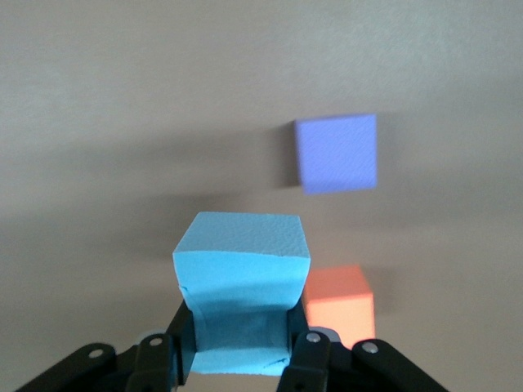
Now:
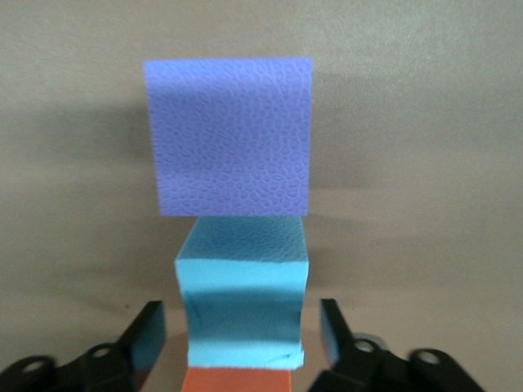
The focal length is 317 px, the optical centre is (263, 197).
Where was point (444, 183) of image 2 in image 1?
[445, 166]
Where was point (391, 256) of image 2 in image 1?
[418, 213]
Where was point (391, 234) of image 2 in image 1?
[417, 200]
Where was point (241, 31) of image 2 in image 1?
[325, 95]
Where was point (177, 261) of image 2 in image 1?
moved
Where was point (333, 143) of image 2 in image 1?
[378, 150]
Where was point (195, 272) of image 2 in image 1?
moved
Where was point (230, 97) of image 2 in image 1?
[342, 136]
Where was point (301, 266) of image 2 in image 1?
moved
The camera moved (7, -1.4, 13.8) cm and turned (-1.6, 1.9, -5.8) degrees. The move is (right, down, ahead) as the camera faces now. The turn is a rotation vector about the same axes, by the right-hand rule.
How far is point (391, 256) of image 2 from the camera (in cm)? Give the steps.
In image 1: (418, 213)
Lens distortion: small
Corrected for the turn = (418, 213) rotated by (1.6, -1.9, 5.8) degrees = (403, 219)
Shift in y = 219 - 256 = -37 px
Pixels from centre = 219 - 197 = 22 px
Depth = (focal length * move down - pixels from centre * move ahead) / shift = (317 * (-1.4) - 22 * 13.8) / (-37) = (-443.8 - 303.6) / (-37) = -747.4 / (-37) = 20.2 cm
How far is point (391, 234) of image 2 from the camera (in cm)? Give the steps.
In image 1: (417, 200)
Lens distortion: small
Corrected for the turn = (417, 200) rotated by (1.6, -1.9, 5.8) degrees = (404, 206)
Shift in y = 206 - 234 = -28 px
Pixels from centre = 206 - 197 = 9 px
Depth = (focal length * move down - pixels from centre * move ahead) / shift = (317 * (-1.4) - 9 * 13.8) / (-28) = (-443.8 - 124.2) / (-28) = -568 / (-28) = 20.3 cm
